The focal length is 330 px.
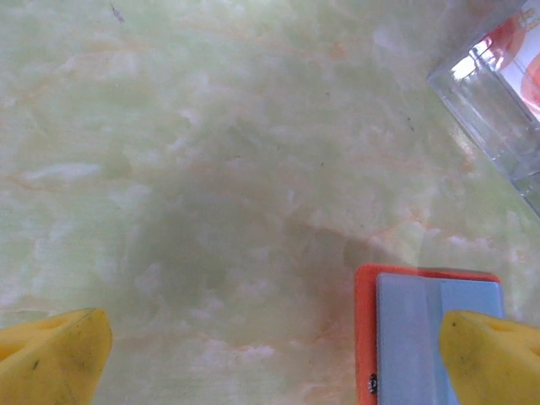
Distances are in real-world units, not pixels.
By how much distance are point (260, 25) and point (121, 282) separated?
16.5 centimetres

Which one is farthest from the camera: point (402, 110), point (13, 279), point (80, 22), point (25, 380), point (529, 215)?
point (529, 215)

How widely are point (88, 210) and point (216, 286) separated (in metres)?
0.069

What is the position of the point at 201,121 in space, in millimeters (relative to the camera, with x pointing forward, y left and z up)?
(176, 37, 43)

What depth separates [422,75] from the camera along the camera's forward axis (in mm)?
241

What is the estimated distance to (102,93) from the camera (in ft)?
0.531

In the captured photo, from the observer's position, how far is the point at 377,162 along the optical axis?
0.211m

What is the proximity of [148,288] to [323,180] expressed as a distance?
11.0cm

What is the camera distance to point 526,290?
23.4 centimetres

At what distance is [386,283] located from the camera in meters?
0.154

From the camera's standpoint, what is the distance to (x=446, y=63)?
0.247 m

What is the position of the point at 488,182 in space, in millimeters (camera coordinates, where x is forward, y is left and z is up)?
(243, -161, 14)

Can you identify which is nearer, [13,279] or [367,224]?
[13,279]

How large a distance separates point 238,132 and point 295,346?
11.7 centimetres

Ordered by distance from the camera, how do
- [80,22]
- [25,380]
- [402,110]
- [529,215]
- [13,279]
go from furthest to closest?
[529,215] → [402,110] → [80,22] → [13,279] → [25,380]

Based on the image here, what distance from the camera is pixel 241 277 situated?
6.59 inches

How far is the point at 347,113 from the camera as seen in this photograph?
0.691 feet

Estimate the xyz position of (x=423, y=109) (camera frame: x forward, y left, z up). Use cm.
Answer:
(23.5, -11.0, 6.6)

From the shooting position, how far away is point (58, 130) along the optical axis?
0.498 ft

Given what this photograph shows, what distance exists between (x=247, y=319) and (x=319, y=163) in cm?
9.6

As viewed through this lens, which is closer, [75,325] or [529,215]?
[75,325]

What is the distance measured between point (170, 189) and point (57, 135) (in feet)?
0.182

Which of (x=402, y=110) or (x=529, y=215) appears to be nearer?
(x=402, y=110)
